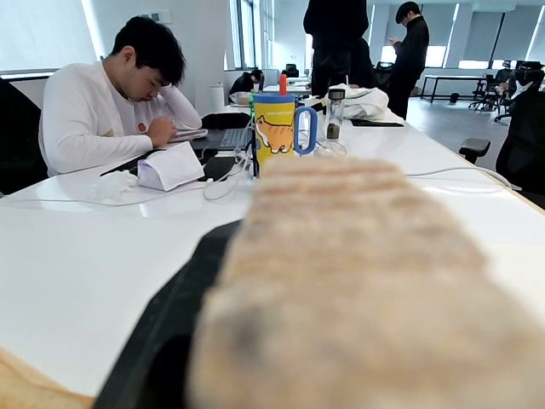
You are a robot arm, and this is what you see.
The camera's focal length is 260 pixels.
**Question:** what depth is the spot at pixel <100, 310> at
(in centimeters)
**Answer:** Estimated at 30.5 cm.

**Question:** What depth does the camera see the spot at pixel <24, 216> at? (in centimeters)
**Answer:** About 50.4 cm from the camera.

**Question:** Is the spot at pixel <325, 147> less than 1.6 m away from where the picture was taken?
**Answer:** Yes.

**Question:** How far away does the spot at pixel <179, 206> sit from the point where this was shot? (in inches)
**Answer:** Roughly 21.3 in.

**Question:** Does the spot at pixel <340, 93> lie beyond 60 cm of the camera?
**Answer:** Yes.

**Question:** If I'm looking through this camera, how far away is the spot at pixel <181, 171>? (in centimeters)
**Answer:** Its depth is about 62.7 cm.

